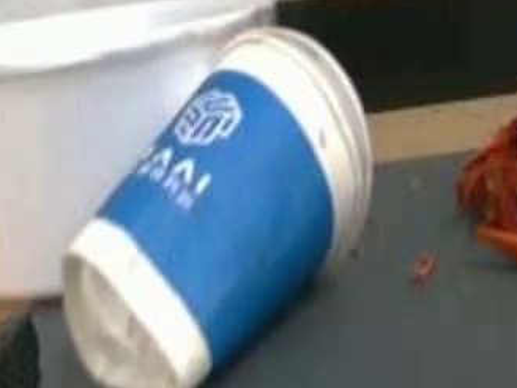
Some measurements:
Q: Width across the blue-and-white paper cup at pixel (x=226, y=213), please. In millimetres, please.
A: approximately 81 mm
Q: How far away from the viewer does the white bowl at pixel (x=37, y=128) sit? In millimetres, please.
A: approximately 340 mm
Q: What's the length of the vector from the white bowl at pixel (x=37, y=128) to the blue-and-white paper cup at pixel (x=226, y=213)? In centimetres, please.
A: approximately 10.3 cm
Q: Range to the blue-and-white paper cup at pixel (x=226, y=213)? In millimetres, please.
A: approximately 295 mm
